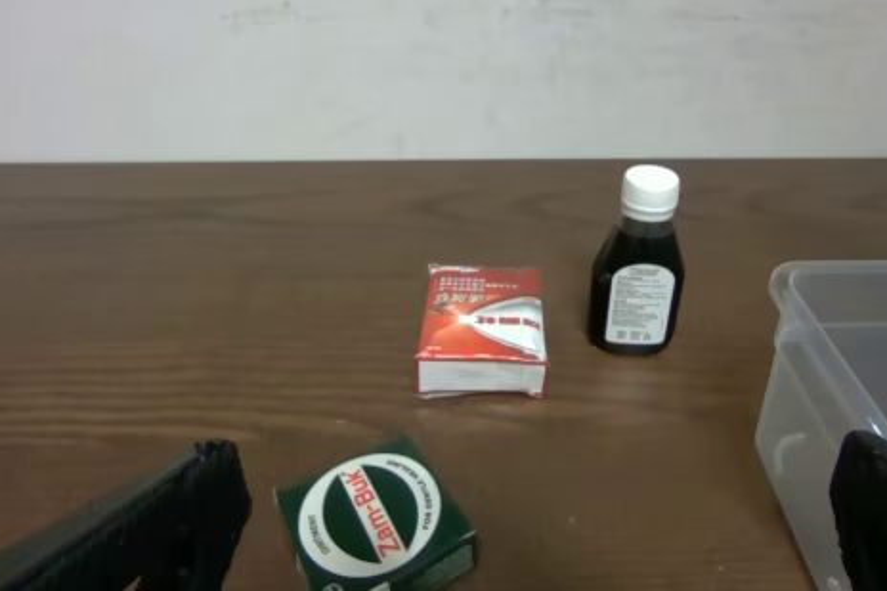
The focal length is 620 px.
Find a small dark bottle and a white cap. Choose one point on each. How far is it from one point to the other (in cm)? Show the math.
Small dark bottle: at (637, 266), depth ≈ 34.1 cm
White cap: at (649, 182), depth ≈ 32.6 cm
Gap across the image ≈ 4.5 cm
Depth gap = 34.1 - 32.6 = 1.5 cm
Total distance = √(gap across the image² + depth gap²) = √(4.5² + 1.5²) = 4.7 cm
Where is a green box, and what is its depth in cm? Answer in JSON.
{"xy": [381, 532], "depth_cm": 23.9}
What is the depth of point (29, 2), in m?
0.51
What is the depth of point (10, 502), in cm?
27.3
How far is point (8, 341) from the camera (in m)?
0.36
